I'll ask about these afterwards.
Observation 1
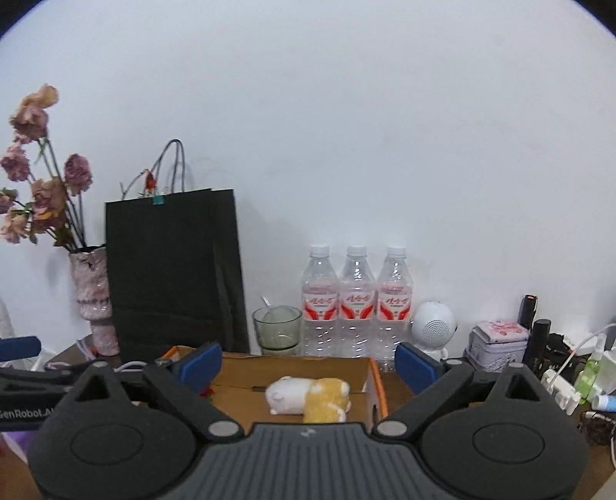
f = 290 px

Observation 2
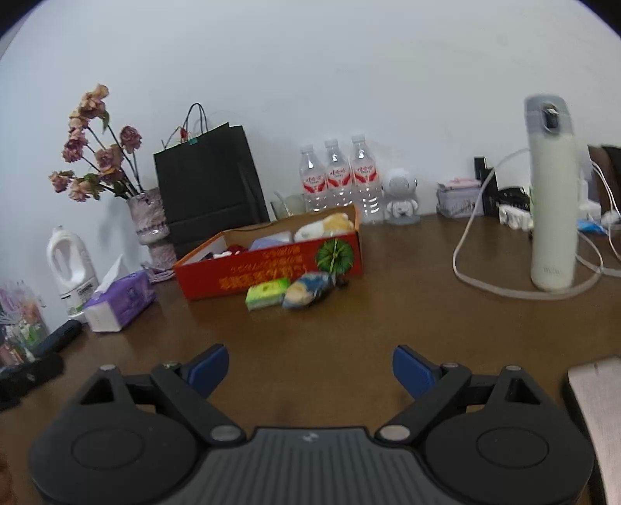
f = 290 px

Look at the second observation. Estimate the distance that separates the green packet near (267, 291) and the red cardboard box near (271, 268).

4.9 cm

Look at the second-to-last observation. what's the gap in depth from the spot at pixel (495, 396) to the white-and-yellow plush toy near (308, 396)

29.4 cm

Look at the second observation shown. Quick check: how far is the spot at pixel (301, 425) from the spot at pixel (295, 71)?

73.6 cm

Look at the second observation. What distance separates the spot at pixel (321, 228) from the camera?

57.9 cm

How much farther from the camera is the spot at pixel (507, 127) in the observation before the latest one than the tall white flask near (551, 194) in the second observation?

16.2 cm

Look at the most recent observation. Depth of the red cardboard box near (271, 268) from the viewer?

44.0 cm

